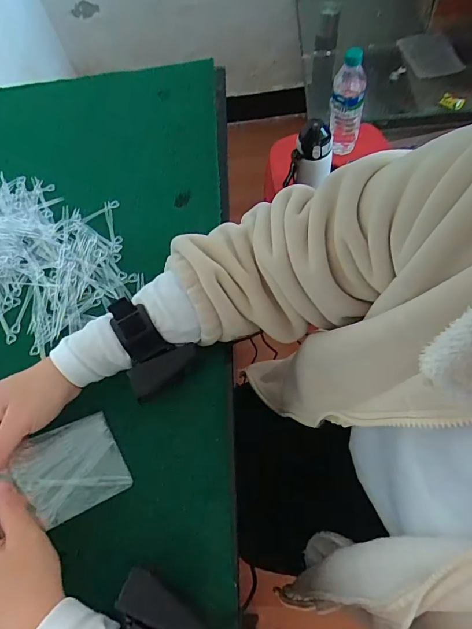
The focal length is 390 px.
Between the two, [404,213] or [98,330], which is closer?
[404,213]

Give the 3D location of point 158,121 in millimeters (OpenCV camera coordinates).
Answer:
(-145, -361, 736)

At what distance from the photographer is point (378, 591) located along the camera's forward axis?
0.296 m

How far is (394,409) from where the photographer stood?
27.9 centimetres

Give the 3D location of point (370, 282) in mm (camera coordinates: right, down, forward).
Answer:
(104, -24, 306)

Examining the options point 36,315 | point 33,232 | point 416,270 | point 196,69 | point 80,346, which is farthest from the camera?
point 196,69

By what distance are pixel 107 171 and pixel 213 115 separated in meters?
0.279

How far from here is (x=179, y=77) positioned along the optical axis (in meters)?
0.638

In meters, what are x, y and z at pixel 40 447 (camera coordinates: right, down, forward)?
(-0.181, 0.123, 0.365)

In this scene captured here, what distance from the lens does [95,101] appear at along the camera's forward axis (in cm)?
69.8

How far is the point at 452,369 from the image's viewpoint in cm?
16.7

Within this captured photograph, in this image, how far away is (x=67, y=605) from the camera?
0.290 meters

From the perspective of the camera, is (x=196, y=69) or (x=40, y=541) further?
(x=196, y=69)

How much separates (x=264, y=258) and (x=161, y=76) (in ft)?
1.525

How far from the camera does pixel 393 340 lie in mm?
280

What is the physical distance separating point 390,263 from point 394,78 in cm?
99.3

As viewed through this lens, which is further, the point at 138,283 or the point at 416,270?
the point at 138,283

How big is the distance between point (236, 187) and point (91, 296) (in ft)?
3.456

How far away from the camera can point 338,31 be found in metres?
1.237

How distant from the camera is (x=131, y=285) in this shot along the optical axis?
473 millimetres

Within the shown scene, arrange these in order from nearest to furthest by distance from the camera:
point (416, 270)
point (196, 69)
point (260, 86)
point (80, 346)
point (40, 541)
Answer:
point (416, 270), point (40, 541), point (80, 346), point (196, 69), point (260, 86)

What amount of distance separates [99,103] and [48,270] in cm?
38.7

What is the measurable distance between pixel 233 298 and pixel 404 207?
0.167 meters
